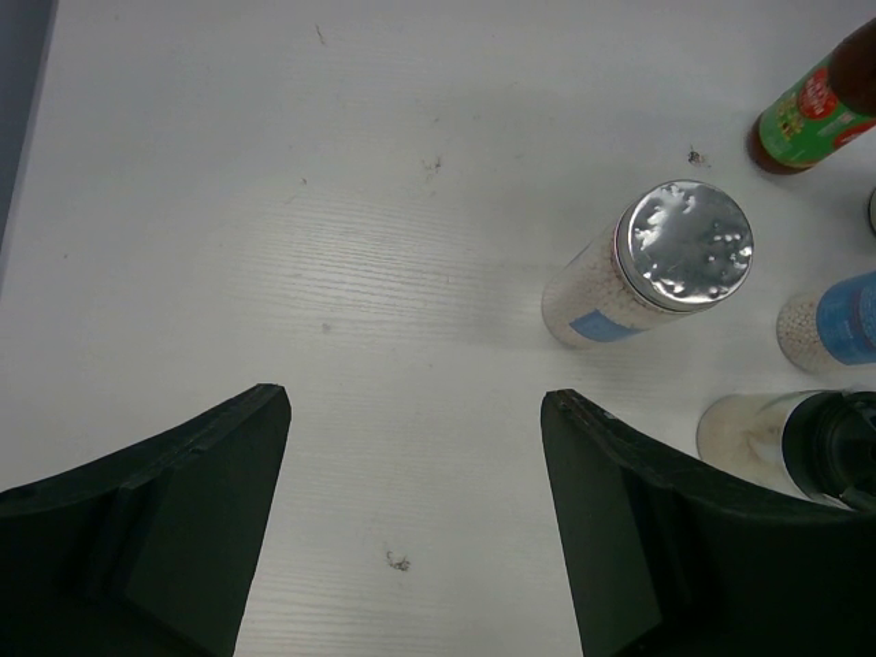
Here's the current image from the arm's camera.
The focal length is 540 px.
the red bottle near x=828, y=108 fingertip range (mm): 331
